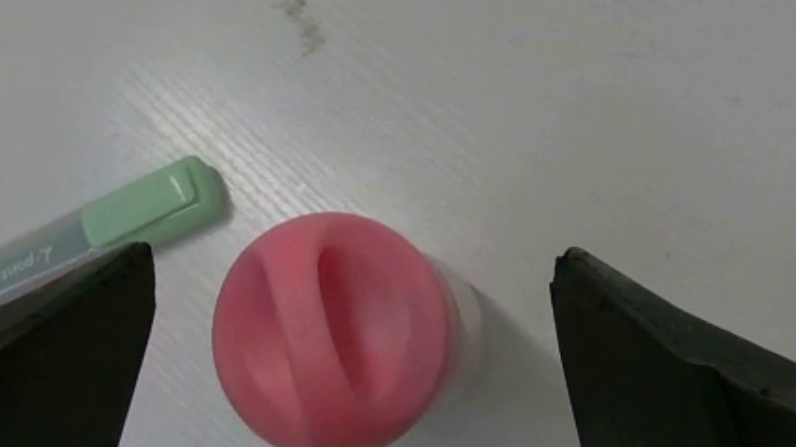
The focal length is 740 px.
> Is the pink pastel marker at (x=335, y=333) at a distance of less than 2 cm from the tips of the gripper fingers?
No.
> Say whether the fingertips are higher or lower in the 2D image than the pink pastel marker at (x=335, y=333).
Higher.
